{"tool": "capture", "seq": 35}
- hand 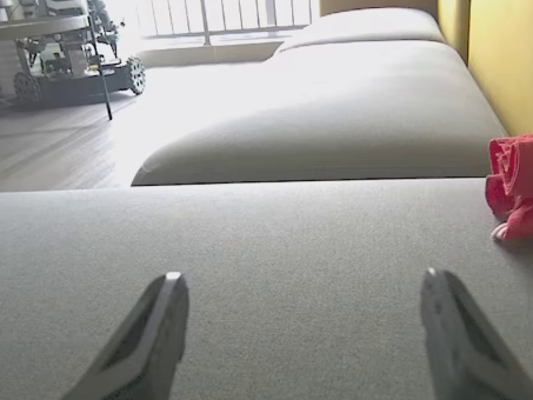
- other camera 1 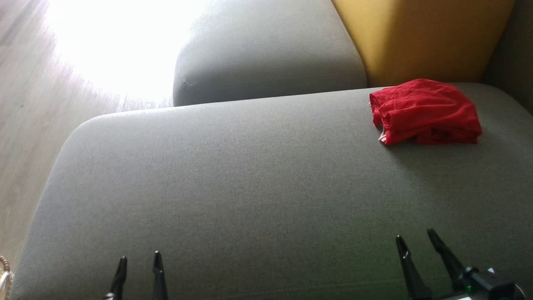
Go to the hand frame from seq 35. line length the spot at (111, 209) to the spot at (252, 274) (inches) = 8
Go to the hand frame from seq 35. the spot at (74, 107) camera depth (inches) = 124
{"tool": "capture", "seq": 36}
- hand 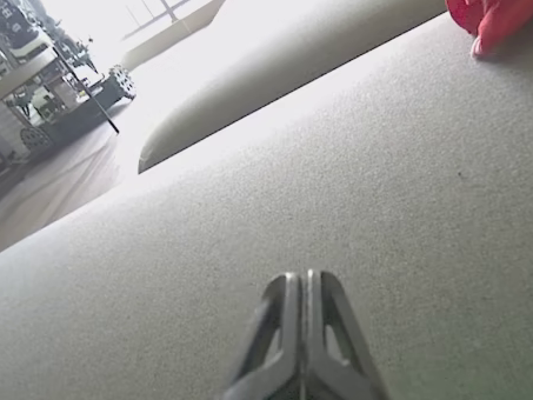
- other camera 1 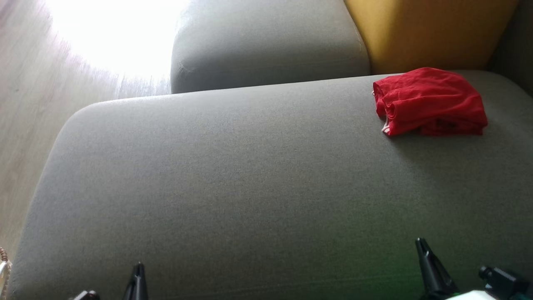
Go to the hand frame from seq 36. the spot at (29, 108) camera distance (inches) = 135
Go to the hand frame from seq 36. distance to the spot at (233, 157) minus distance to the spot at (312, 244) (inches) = 6
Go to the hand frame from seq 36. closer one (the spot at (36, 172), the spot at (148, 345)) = spot at (148, 345)
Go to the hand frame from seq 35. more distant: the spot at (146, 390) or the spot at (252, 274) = spot at (252, 274)
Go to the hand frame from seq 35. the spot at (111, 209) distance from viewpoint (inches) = 22
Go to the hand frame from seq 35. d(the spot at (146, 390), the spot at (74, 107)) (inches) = 128
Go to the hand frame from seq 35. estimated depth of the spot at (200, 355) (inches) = 13
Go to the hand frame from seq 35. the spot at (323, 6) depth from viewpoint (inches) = 121
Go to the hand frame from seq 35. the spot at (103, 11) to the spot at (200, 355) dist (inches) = 125
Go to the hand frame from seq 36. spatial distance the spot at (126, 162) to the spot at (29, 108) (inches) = 56
